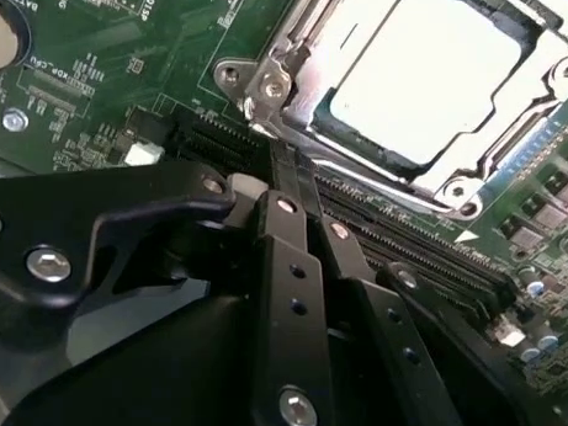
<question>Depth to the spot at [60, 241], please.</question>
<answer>I'd say 7.2 cm.</answer>
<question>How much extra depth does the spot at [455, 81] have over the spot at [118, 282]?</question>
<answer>4.3 cm more distance.</answer>
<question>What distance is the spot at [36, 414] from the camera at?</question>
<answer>5.3 cm from the camera.</answer>
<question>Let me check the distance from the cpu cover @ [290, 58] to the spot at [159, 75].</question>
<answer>Around 3.9 cm.</answer>
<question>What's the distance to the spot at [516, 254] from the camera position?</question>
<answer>18.7 cm or so.</answer>
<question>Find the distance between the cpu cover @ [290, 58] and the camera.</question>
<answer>I'd say 13.6 cm.</answer>
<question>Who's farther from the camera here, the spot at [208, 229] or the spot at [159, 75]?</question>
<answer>The spot at [159, 75], it's more distant.</answer>
